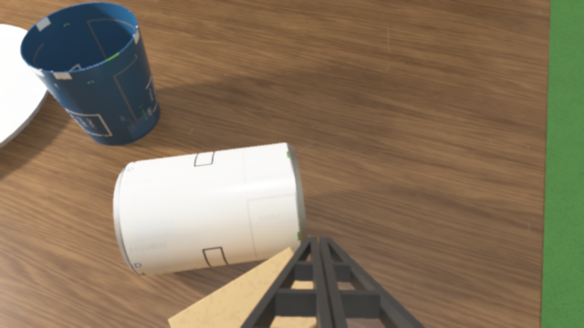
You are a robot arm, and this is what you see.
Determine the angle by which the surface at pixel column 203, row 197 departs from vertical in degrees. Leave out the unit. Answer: 70
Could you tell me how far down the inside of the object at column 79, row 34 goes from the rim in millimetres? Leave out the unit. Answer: 87
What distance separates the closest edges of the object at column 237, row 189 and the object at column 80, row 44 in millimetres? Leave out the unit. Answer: 64
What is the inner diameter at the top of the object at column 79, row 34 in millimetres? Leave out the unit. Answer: 82
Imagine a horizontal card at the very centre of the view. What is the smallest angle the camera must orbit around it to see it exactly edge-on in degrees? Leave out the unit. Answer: 54
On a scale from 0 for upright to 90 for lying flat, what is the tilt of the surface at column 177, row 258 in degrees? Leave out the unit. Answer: 12
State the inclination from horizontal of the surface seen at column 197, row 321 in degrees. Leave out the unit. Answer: 0
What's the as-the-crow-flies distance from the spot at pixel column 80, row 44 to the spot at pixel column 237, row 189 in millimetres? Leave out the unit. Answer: 216
